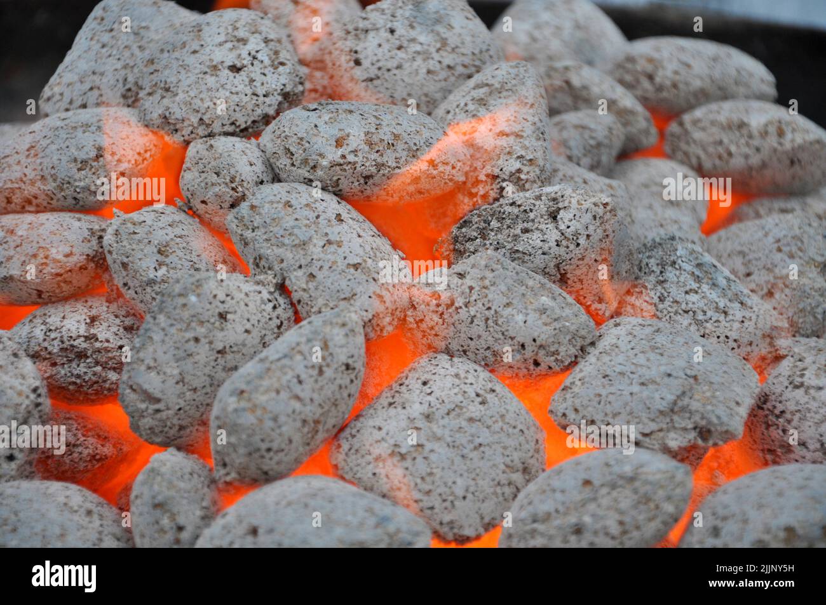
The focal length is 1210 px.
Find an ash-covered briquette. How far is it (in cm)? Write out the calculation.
Position in the image: (316, 518)
Endpoints: (218, 518), (426, 525)
Size in the image = √((426 - 218)² + (525 - 518)²) = 208 px
Real size ≈ 5.2 cm
Distance = focal length × real size / size in the image = 1210 × 5.2 / 208 = 30.2 cm
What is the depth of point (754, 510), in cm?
30.9
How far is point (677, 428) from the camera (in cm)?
33.9
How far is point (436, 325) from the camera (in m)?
0.367
